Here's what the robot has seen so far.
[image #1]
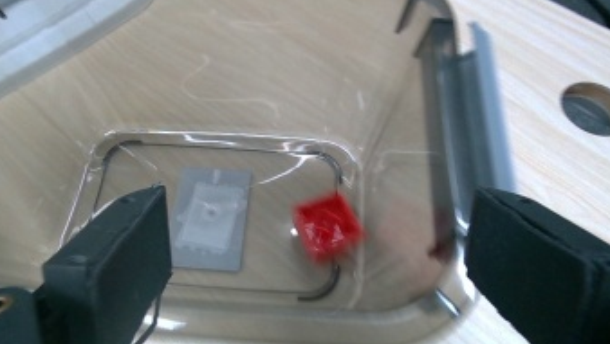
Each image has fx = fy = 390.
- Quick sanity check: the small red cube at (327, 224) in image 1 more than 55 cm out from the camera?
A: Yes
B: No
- B
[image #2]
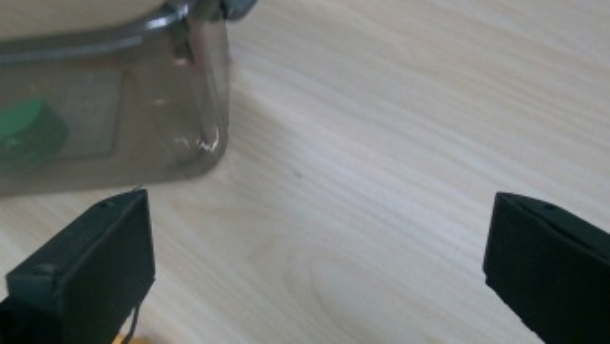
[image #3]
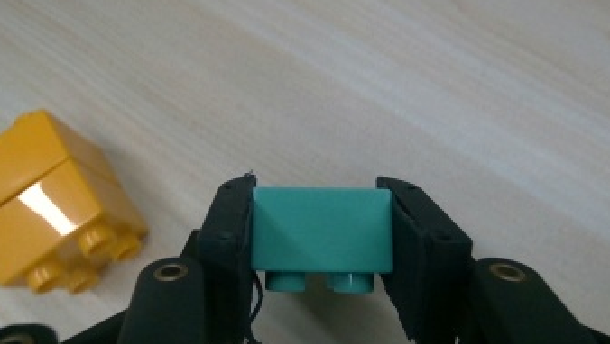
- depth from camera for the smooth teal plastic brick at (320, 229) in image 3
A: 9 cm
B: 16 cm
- A
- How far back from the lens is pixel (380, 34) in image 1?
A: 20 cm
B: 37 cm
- A
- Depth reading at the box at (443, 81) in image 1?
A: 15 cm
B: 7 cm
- A
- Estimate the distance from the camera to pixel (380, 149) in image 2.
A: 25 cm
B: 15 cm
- A
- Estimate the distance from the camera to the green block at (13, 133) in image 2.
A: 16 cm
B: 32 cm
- A
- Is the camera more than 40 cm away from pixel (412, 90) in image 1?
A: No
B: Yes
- A
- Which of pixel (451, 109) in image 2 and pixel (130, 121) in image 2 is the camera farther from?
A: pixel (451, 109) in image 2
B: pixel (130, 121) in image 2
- A
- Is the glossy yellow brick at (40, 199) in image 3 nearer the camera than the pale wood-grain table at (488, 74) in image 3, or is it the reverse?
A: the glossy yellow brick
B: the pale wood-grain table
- A
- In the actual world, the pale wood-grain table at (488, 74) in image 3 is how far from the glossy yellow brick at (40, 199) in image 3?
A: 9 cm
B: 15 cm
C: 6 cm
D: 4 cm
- B
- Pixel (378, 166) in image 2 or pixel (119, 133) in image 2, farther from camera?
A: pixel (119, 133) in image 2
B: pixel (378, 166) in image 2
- B
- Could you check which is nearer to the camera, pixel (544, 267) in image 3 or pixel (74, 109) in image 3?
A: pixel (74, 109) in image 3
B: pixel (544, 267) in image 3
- B
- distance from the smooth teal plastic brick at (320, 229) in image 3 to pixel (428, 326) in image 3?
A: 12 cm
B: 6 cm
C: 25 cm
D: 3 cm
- D
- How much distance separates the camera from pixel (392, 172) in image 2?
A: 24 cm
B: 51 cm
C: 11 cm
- A
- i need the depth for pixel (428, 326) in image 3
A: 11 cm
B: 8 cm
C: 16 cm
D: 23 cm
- B
